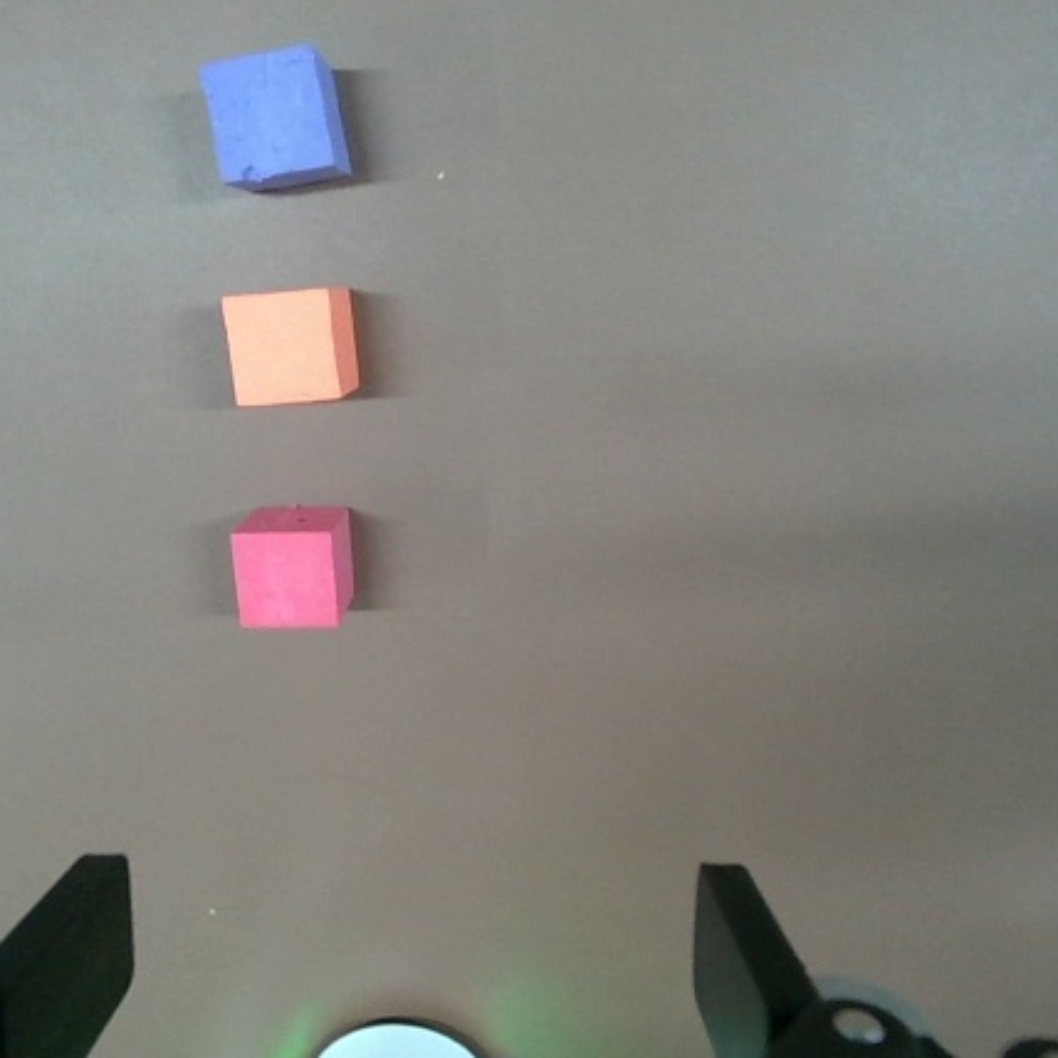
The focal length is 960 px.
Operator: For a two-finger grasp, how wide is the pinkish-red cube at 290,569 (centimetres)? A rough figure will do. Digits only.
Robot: 8
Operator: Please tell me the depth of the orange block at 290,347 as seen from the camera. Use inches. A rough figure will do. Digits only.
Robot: 20
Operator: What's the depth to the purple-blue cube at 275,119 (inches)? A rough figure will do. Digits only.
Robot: 19
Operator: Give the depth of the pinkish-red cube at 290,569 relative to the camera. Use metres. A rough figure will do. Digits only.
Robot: 0.56
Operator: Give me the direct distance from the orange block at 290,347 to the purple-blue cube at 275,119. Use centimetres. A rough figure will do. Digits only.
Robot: 12
